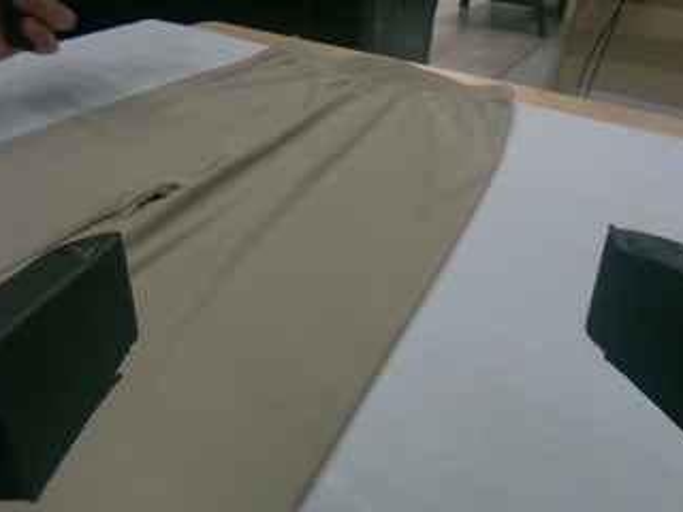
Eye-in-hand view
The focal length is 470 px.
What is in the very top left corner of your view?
It is part of a person's hand holding a dark object.

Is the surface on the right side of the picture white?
Yes, the surface there is white.

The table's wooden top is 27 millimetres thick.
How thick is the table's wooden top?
27 millimetres

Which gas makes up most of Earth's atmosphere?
Nitrogen

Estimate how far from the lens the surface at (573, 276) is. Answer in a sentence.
It's roughly 24.5 centimetres from the lens.

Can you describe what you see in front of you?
A pair of khaki trousers with a gathered waistband is laid out on a white-covered table with a wooden edge. Two dark gripper fingers show at the left and right of the view, and part of a person's hand holding something dark is in the top left corner.

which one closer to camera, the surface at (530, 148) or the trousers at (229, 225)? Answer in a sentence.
The trousers at (229, 225) is closer.

